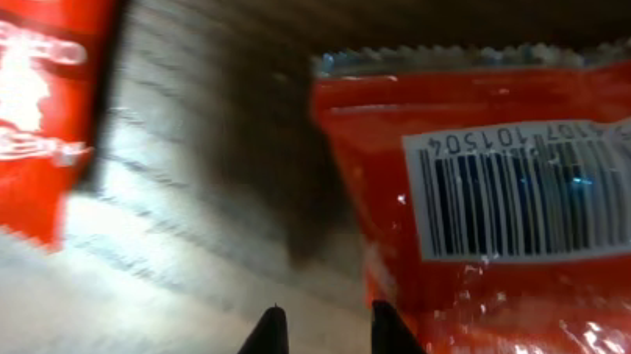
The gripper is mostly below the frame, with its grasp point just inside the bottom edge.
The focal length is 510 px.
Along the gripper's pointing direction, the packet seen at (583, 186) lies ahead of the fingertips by 11 mm.
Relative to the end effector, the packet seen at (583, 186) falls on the right.
